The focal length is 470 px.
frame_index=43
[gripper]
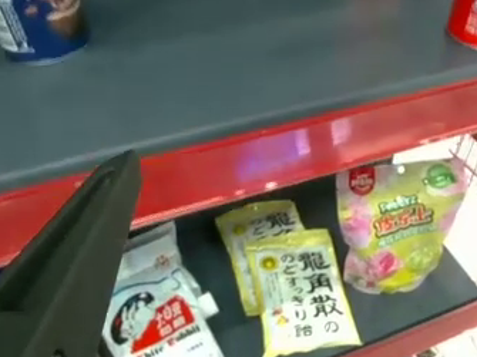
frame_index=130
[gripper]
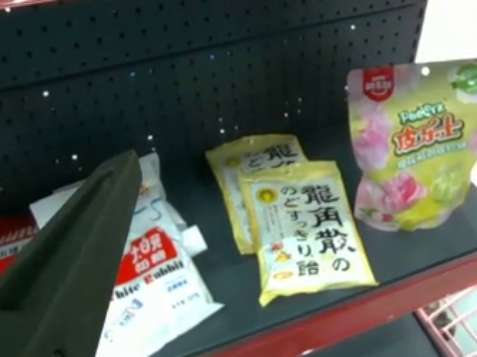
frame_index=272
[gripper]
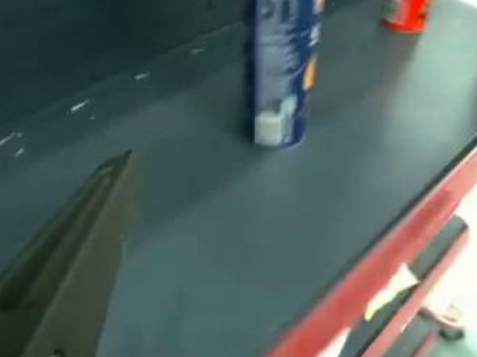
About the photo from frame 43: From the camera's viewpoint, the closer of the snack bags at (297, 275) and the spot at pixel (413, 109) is the spot at pixel (413, 109).
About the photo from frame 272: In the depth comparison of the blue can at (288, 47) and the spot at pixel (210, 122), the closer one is the blue can at (288, 47).
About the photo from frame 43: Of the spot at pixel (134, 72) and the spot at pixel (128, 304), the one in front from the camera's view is the spot at pixel (134, 72).
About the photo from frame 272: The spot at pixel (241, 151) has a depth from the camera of 47.9 cm.
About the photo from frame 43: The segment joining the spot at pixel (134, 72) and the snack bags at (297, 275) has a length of 41.4 cm.
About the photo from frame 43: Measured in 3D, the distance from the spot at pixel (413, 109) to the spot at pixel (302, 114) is 8.3 cm.
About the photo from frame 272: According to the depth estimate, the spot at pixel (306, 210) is 42.0 cm from the camera.
